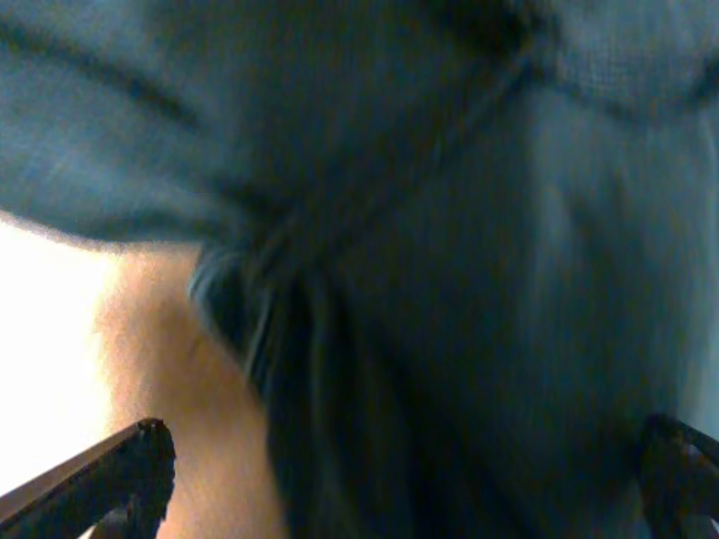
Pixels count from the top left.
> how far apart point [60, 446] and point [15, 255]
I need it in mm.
51
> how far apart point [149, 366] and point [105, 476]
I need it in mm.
63
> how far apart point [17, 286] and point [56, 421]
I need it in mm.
36
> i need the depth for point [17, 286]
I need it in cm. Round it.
13
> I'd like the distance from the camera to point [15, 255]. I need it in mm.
127
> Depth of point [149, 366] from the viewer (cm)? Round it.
14
